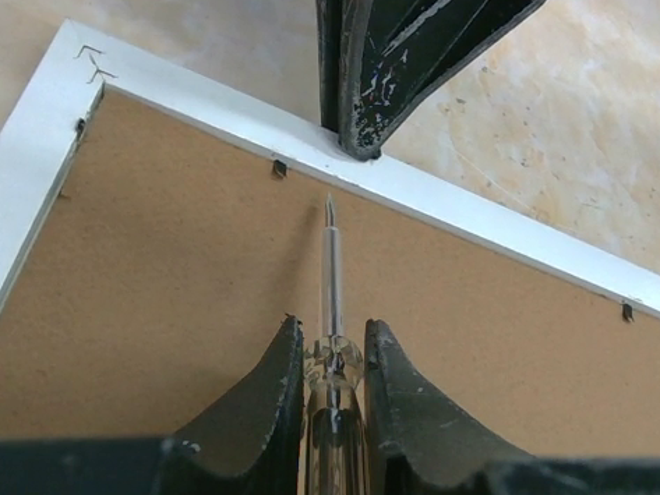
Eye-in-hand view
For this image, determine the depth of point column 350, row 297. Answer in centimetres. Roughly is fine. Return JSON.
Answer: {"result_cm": 19}
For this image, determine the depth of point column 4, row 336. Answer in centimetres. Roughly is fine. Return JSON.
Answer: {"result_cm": 15}
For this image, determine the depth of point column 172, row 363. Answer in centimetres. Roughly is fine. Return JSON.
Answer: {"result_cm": 16}
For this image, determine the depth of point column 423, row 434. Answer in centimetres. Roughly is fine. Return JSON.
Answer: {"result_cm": 8}
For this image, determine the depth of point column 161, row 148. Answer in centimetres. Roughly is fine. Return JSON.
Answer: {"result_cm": 18}
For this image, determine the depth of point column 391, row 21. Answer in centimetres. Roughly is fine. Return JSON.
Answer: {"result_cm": 18}
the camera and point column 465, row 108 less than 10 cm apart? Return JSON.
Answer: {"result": false}
